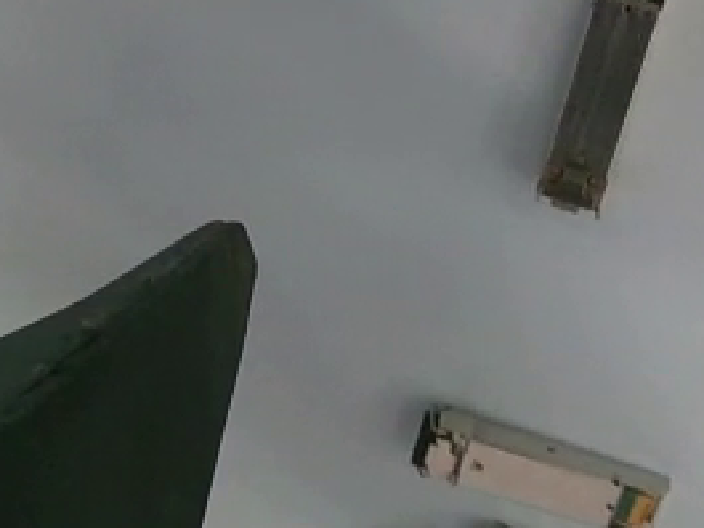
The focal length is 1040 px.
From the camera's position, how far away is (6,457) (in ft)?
0.288

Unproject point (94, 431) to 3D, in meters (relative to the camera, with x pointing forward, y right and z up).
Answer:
(0.104, -0.024, -0.015)

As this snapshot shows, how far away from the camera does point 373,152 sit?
221mm

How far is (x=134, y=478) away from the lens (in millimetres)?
115

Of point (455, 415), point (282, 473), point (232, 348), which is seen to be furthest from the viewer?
point (282, 473)

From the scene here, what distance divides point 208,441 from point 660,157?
112mm

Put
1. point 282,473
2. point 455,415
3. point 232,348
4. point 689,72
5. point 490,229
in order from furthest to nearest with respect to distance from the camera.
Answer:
1. point 282,473
2. point 455,415
3. point 490,229
4. point 689,72
5. point 232,348

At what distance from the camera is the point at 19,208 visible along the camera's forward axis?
0.249 metres

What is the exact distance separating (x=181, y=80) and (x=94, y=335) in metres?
0.126

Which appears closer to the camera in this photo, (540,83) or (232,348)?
(232,348)

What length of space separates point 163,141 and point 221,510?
0.316 ft

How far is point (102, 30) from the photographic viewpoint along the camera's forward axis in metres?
0.225

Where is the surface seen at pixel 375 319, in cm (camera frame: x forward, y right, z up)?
(23.9, 0.6, -1.2)

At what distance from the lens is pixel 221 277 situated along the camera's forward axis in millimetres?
144

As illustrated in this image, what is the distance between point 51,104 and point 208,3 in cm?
4.4

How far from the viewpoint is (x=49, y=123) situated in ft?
0.780

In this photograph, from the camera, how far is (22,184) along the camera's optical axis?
9.70 inches

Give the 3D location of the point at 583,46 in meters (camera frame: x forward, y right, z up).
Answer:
(0.197, 0.045, 0.043)

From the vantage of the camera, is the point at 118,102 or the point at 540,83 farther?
the point at 118,102

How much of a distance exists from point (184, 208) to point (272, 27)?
48 millimetres

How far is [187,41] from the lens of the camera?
0.724 feet

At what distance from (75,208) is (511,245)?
0.325 feet

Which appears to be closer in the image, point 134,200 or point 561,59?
point 561,59
